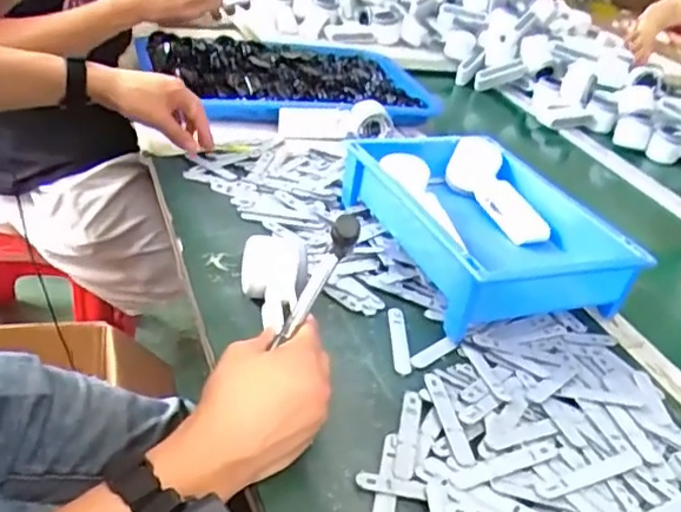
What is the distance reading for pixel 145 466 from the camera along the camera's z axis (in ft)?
1.333

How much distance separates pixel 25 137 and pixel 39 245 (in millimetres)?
222

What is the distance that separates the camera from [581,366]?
2.108 feet

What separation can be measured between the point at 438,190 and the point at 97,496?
23.62 inches

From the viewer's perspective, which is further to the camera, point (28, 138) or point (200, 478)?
point (28, 138)

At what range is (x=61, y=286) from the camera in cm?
186.6

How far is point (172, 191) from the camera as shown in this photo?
0.835m

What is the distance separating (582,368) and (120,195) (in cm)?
83.8

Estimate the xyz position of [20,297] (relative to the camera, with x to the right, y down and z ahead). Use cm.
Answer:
(-79.3, 10.4, 166.9)

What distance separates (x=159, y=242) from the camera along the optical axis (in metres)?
1.226

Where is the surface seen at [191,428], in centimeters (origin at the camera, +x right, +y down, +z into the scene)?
(-9.6, 11.1, 43.2)

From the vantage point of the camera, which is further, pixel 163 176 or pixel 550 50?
pixel 550 50

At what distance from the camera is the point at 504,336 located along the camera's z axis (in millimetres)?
657

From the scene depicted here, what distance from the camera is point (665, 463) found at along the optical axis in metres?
0.534

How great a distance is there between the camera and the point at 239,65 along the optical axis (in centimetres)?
116.9

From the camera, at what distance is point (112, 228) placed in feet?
3.826

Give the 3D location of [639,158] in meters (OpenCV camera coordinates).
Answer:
(0.568, -0.185, 1.280)

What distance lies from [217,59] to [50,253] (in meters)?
0.448

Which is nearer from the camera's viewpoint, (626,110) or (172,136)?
(172,136)

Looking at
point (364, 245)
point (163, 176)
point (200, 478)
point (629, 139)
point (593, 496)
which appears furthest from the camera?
point (629, 139)

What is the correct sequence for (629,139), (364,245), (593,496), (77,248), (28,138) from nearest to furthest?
1. (593,496)
2. (364,245)
3. (28,138)
4. (77,248)
5. (629,139)

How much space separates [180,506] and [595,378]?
412 millimetres

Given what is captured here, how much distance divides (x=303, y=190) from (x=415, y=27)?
85.4cm
